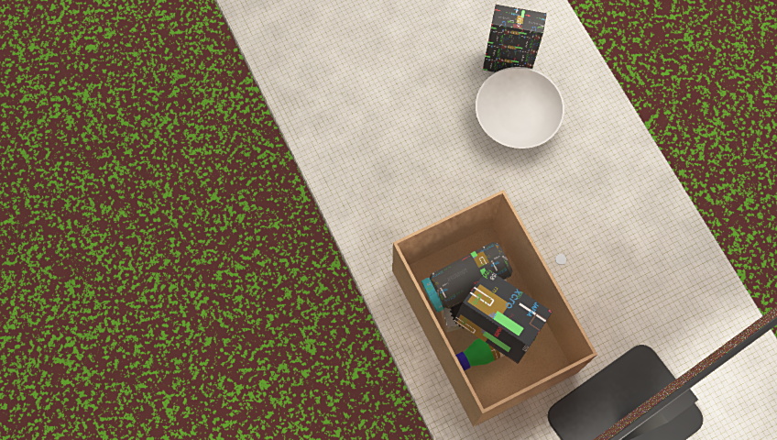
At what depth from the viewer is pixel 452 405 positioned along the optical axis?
1681 mm

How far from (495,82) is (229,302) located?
117.0 cm

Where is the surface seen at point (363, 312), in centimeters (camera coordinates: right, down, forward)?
(-6.8, 24.7, 269.6)

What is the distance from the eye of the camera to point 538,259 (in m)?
1.596

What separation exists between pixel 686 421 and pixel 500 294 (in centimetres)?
40.6

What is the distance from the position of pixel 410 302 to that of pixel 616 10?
161.0cm

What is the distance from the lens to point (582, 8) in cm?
298.7

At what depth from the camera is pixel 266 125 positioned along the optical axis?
2.866 m

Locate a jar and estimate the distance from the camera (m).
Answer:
[465,276], 1.616 m

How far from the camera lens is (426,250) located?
5.644 feet

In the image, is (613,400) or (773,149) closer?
(613,400)

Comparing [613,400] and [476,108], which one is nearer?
[613,400]

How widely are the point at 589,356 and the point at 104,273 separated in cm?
160.7

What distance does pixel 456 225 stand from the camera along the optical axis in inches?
65.44

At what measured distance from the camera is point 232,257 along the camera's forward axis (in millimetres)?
2743

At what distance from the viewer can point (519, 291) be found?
155.4 cm

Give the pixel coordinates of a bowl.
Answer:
(519, 107)

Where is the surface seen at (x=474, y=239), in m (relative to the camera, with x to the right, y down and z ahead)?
(0.151, 0.035, 1.769)

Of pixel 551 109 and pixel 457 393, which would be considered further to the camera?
pixel 551 109
